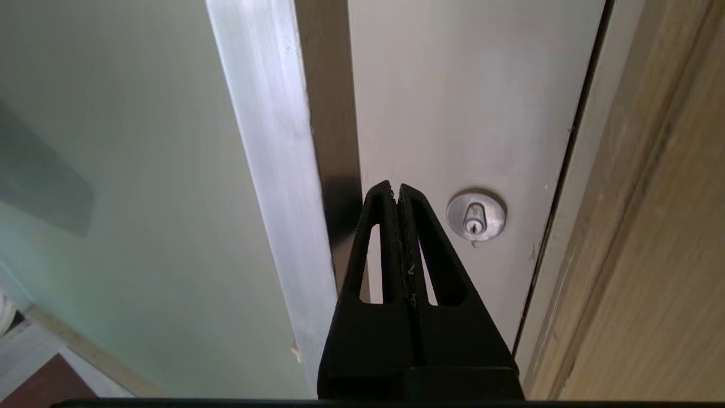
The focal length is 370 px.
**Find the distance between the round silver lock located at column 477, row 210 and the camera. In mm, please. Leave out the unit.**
313

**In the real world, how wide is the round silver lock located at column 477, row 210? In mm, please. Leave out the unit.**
48

